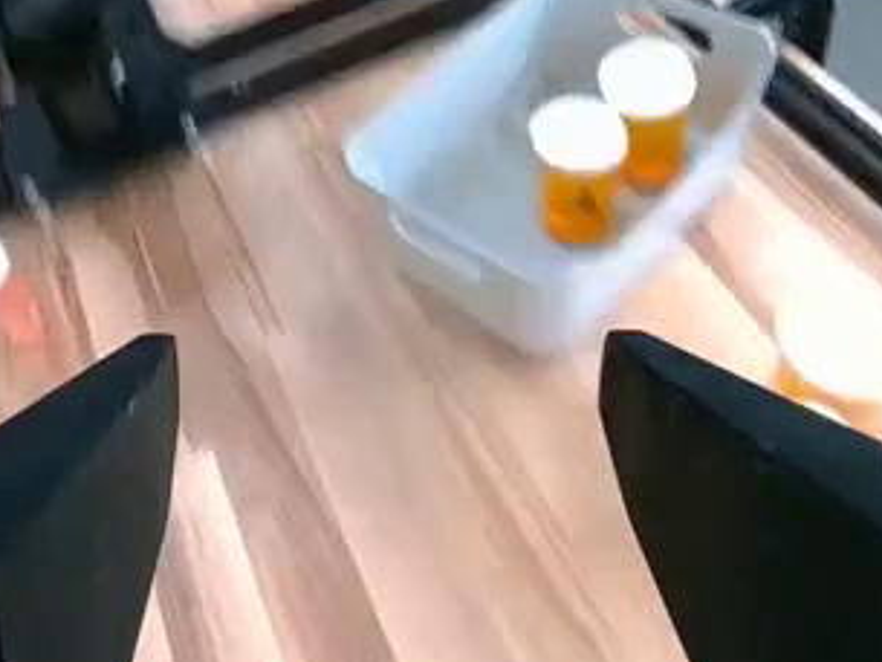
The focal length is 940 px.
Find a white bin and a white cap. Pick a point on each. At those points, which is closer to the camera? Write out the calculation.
White bin: pixel (441, 154), depth ≈ 52.3 cm
White cap: pixel (574, 125), depth ≈ 46.2 cm
Depths: 46.2 < 52.3
Closer to the camera: white cap
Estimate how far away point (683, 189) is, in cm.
44.5
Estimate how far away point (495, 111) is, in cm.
55.1
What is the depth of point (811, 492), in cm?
6.8
